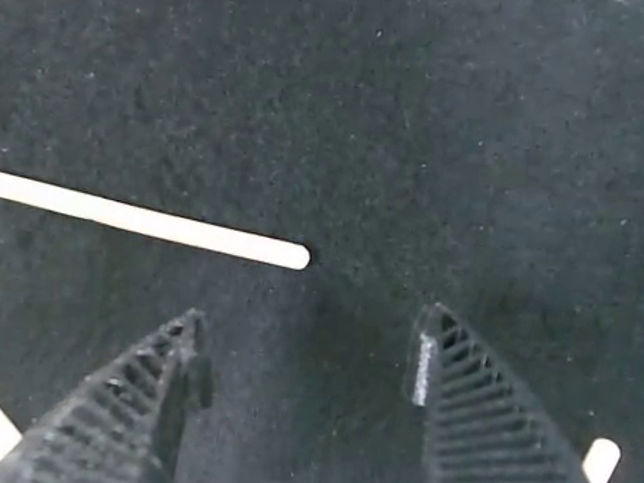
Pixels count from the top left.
depth of the point at column 157, row 351 (inches) ... 4.4
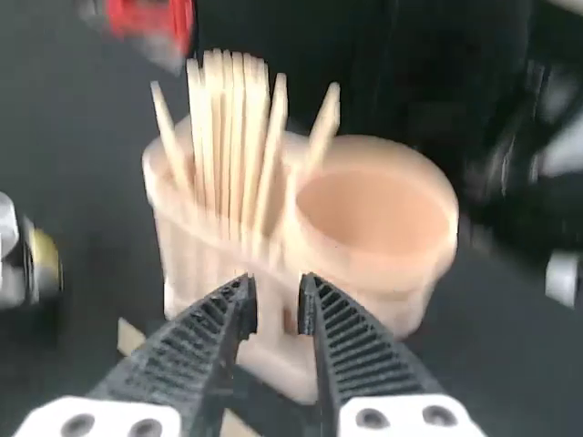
depth of the point at column 340, row 341 (inches) ... 3.8
